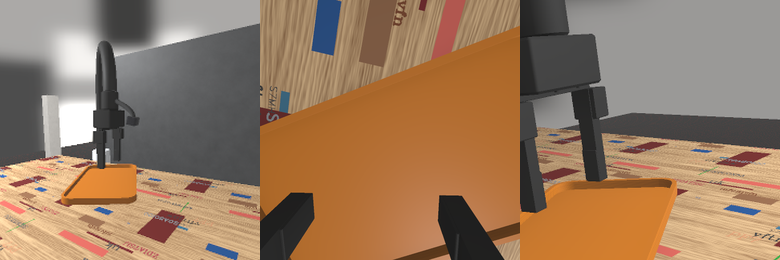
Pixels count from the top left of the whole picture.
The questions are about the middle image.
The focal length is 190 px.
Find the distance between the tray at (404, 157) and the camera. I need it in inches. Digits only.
6.9

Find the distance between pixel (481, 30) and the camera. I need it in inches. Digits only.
6.1

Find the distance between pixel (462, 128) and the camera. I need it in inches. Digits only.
6.7

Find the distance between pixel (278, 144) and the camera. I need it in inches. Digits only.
6.9

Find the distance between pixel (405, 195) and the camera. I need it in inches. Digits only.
7.3

